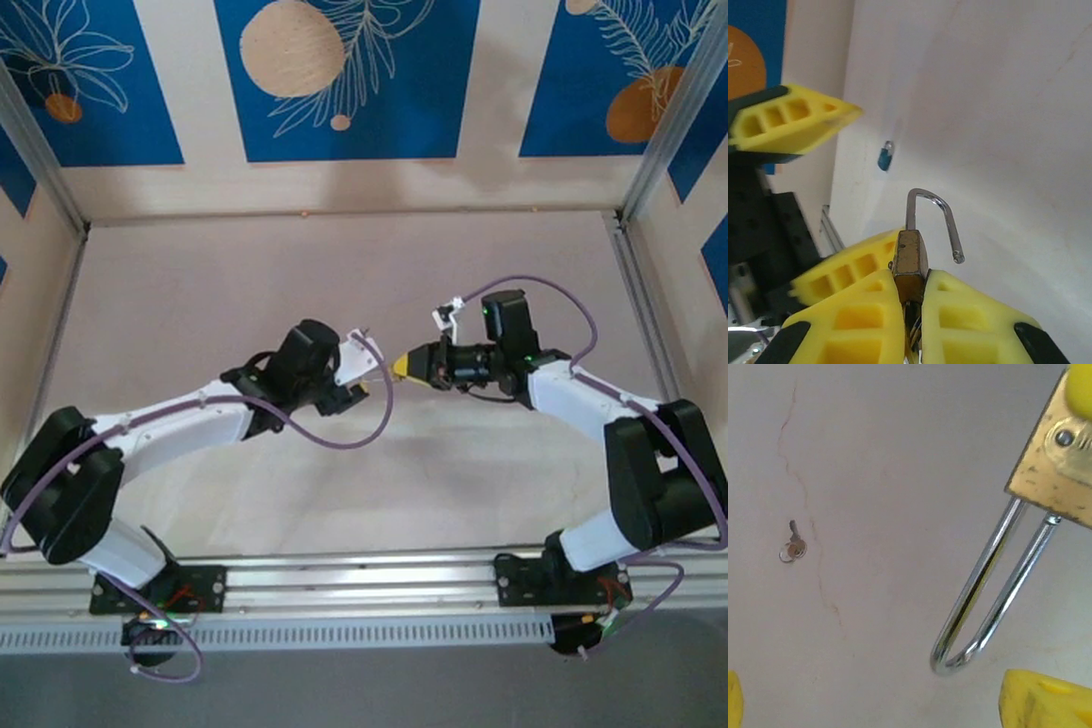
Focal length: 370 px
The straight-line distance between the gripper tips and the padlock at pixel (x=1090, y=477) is 6.9 cm.
